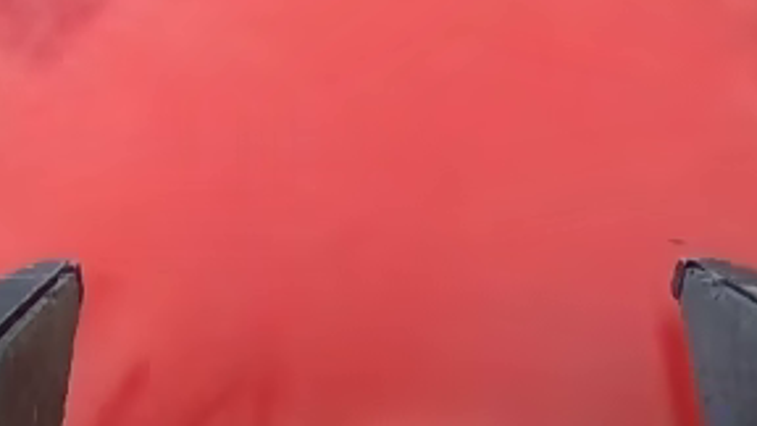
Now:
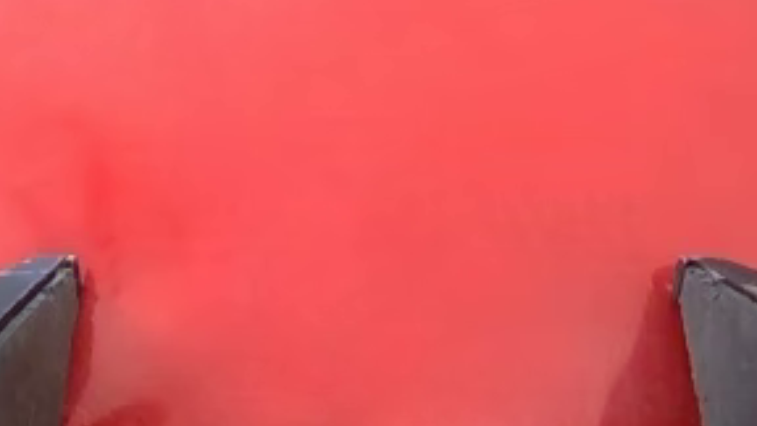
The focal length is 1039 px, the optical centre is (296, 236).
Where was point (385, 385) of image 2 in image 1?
[367, 388]
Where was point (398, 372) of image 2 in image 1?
[377, 375]
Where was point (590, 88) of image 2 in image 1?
[526, 102]
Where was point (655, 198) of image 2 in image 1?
[597, 191]
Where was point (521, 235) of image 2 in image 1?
[477, 240]
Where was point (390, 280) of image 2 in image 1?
[362, 295]
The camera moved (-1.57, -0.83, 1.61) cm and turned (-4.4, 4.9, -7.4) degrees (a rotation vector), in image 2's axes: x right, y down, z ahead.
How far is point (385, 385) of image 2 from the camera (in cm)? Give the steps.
Same point in image 1: (367, 388)
Lens distortion: small
Corrected for the turn = (367, 388) rotated by (4.4, -4.9, 7.4) degrees = (263, 309)
Parallax in x = 263 - 385 = -122 px
Pixels from centre = 263 - 296 = -33 px
Depth = (focal length * move right - pixels from centre * move ahead) / parallax = (1039 * (-1.57) - (-33) * 1.61) / (-122) = (-1631.23 - (-53.13)) / (-122) = -1578.1 / (-122) = 12.9 cm
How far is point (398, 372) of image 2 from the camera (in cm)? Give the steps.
Same point in image 1: (377, 375)
Lens distortion: small
Corrected for the turn = (377, 375) rotated by (4.4, -4.9, 7.4) degrees = (275, 298)
Parallax in x = 275 - 398 = -123 px
Pixels from centre = 275 - 296 = -21 px
Depth = (focal length * move right - pixels from centre * move ahead) / parallax = (1039 * (-1.57) - (-21) * 1.61) / (-123) = (-1631.23 - (-33.81)) / (-123) = -1597.42 / (-123) = 13.0 cm
